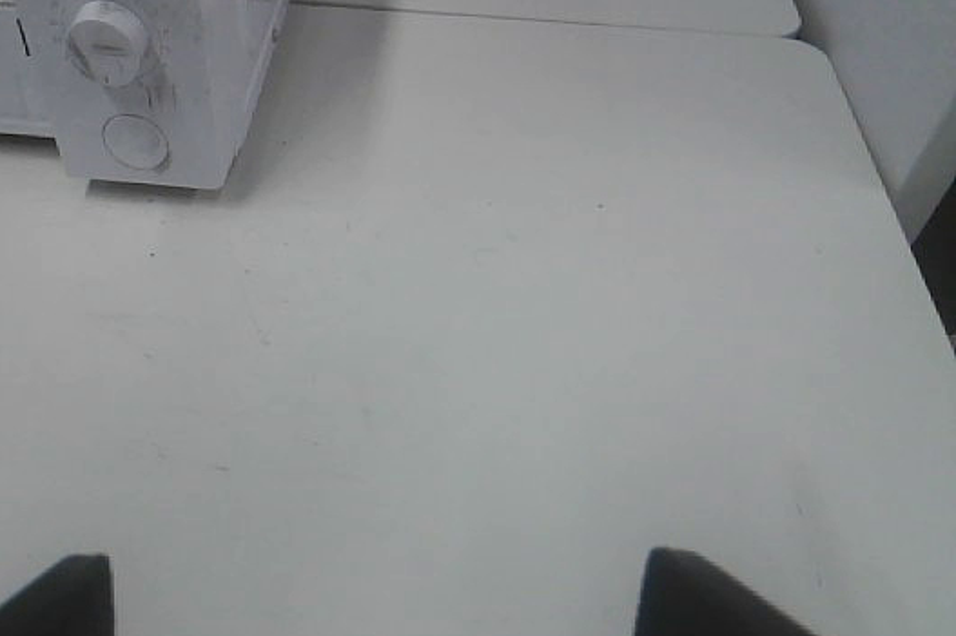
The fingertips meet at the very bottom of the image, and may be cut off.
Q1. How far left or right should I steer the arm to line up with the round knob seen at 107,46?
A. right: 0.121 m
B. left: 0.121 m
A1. B

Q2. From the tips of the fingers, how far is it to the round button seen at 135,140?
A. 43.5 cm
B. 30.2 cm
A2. A

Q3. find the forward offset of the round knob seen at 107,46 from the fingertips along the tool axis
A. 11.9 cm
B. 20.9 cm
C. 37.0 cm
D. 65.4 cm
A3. C

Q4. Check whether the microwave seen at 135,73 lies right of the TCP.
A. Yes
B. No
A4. B

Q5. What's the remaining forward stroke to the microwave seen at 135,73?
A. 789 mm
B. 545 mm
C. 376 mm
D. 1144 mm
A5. C

